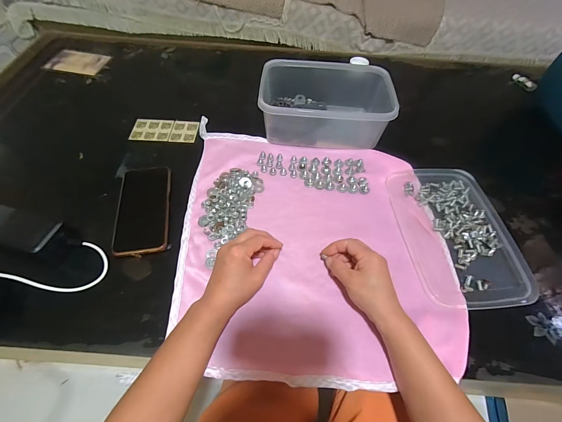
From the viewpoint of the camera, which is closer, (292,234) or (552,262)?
(292,234)

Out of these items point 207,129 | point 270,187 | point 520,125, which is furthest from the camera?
point 520,125

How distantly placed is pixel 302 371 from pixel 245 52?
68.3 centimetres

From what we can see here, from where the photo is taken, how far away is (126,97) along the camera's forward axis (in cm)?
61.2

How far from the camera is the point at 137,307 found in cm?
37.6

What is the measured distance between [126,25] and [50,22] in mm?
345

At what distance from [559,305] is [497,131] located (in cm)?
48.0

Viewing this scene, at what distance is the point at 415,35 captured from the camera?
1.066m

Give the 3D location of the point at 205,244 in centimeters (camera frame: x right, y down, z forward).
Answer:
(-11.4, 5.0, 42.7)

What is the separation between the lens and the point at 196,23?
110.7 cm

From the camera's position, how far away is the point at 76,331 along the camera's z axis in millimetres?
360

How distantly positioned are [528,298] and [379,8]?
3.652 ft

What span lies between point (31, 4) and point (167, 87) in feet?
3.296

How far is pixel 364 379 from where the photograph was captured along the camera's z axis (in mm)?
339

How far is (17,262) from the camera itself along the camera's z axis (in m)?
0.412

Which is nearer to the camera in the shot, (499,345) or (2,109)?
(499,345)

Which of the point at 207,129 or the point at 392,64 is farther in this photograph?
the point at 392,64

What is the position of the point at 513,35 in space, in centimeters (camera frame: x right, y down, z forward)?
(83.8, -63.5, 102.7)

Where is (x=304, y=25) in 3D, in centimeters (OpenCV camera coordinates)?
(9.0, -69.5, 106.6)

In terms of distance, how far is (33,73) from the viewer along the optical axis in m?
0.633

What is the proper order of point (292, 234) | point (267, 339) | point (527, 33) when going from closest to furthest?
point (267, 339) → point (292, 234) → point (527, 33)

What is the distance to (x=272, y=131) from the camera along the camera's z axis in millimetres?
544

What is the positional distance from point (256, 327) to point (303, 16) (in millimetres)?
1106
